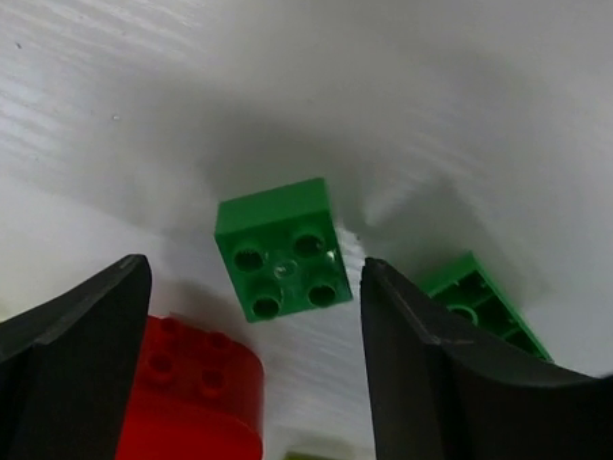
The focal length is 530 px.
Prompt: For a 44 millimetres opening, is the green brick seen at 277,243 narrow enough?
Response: yes

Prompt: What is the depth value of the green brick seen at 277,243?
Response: around 141 millimetres

